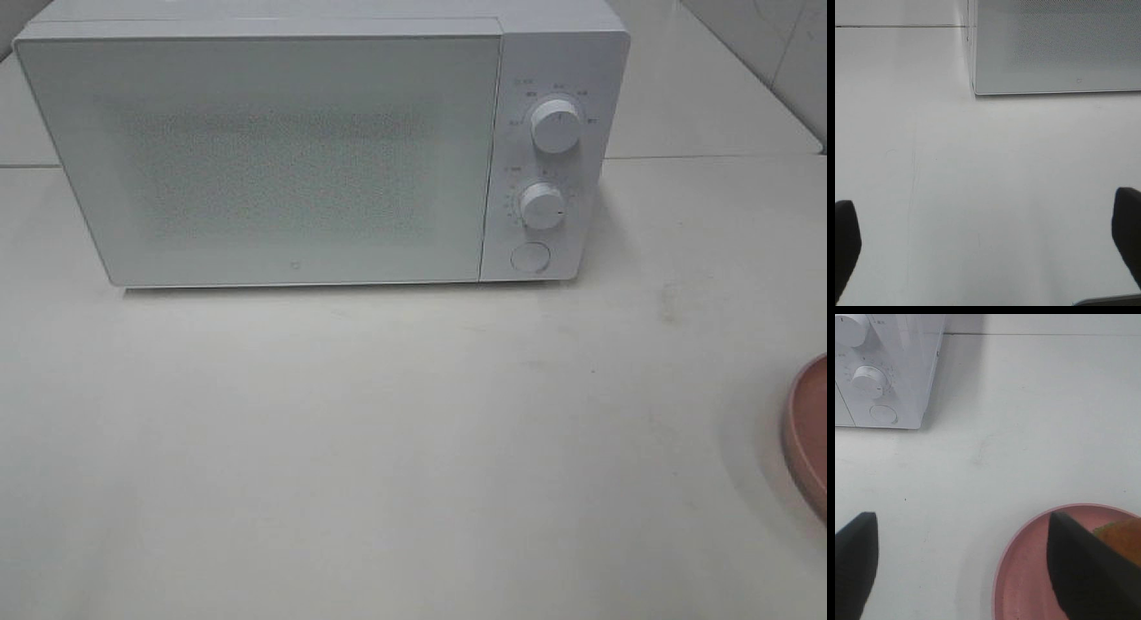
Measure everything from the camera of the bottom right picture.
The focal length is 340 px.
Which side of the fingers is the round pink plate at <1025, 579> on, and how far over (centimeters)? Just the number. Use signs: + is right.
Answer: +6.8
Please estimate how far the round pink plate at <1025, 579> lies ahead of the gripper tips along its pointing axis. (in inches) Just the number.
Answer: 7.1
